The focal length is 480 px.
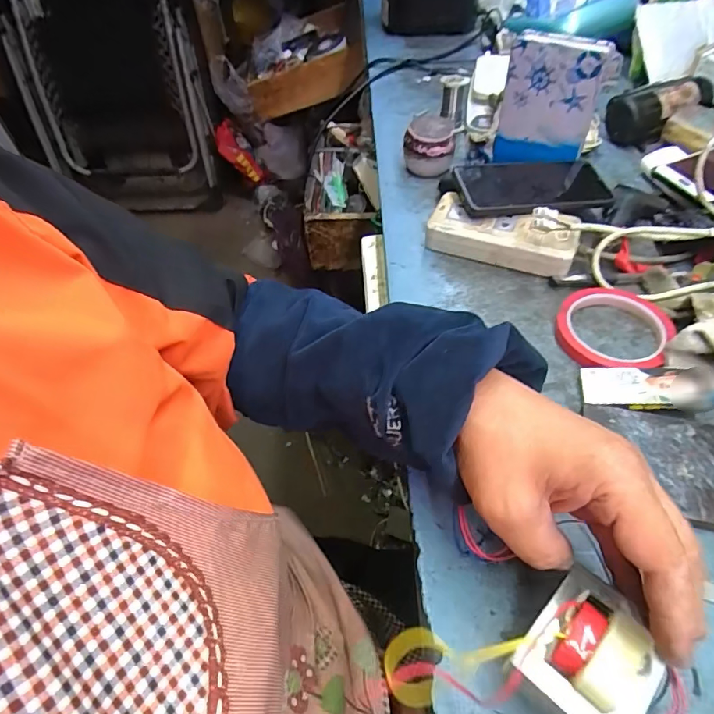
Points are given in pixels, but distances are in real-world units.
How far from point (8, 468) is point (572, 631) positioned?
254 millimetres

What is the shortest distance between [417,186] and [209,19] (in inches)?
62.99

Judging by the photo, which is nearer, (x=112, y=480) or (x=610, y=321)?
(x=112, y=480)

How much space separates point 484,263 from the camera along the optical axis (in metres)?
0.49

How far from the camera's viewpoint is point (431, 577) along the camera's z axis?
0.30 meters

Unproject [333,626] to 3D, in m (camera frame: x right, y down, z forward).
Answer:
(-0.015, 0.179, 0.311)

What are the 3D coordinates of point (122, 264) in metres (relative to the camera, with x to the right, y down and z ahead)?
(-0.126, -0.050, 0.263)

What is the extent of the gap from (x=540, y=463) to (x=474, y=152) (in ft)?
1.63

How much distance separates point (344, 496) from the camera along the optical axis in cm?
122.3

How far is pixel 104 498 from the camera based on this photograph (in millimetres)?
180

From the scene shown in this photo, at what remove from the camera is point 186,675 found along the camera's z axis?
0.572 ft

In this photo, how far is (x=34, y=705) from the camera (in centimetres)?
13.4

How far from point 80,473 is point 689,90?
0.79 m

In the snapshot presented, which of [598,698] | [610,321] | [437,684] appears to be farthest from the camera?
[610,321]

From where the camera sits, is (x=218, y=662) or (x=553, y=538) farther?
(x=553, y=538)

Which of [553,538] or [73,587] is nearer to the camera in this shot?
[73,587]

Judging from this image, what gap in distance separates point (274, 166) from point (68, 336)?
1.97 m

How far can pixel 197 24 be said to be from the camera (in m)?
1.71

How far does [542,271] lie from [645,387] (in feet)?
0.52

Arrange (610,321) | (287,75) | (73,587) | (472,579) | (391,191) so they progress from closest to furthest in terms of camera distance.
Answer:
(73,587), (472,579), (610,321), (391,191), (287,75)

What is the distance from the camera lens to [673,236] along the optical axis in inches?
18.07

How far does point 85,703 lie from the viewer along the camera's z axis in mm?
145

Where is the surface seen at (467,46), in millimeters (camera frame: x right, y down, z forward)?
(206, -571, 888)
